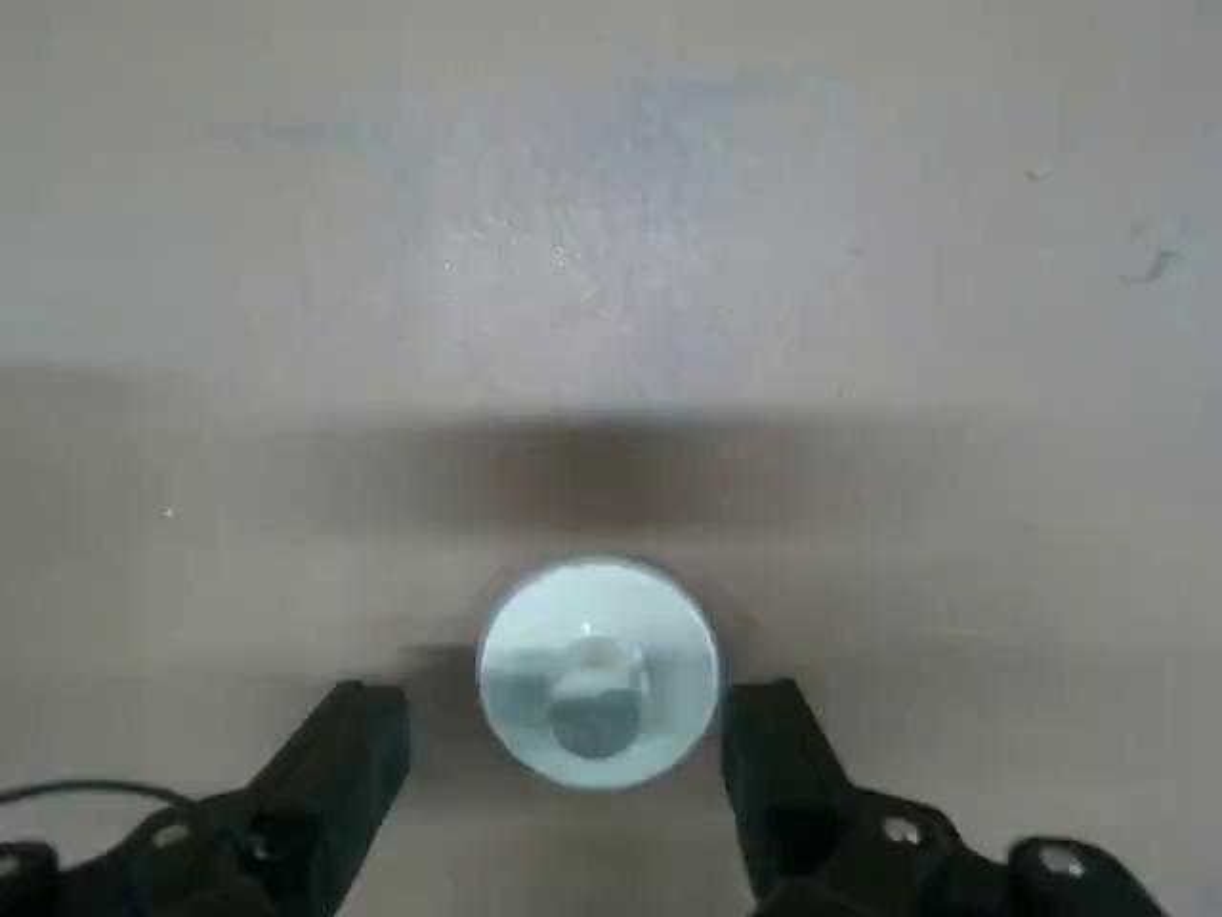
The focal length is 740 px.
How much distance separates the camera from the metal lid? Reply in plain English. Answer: Roughly 17.5 centimeters from the viewpoint.
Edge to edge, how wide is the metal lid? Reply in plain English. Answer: Looks like 6.0 centimeters.
